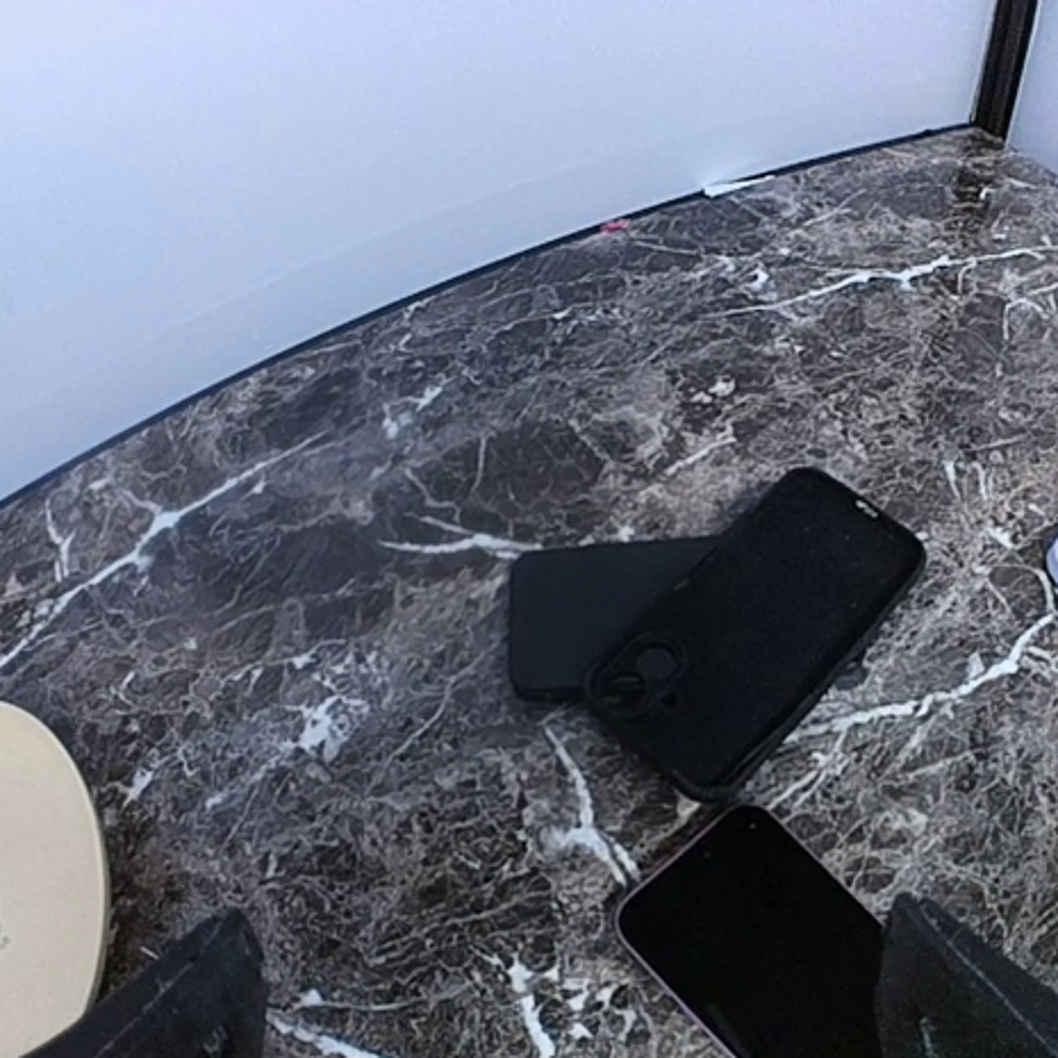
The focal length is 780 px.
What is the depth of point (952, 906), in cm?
24.4
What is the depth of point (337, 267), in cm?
45.7
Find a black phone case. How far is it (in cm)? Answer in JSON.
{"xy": [738, 649], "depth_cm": 29.9}
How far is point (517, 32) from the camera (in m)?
0.398
